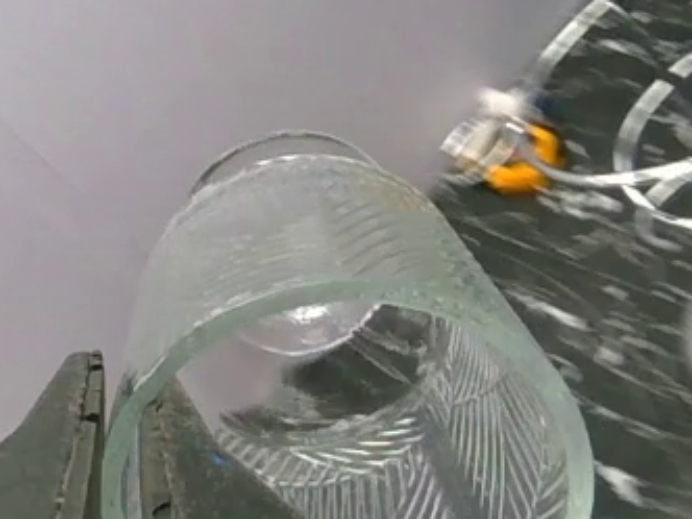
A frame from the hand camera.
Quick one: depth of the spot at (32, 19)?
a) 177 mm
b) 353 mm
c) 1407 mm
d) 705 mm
d
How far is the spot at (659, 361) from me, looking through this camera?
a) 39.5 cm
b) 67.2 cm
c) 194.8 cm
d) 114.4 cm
b
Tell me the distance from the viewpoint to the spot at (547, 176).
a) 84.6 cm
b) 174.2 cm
a
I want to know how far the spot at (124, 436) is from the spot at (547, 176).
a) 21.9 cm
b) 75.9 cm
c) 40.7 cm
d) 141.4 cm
b
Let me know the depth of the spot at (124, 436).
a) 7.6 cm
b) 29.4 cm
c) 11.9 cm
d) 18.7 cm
c
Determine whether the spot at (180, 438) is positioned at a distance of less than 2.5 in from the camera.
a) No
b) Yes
a
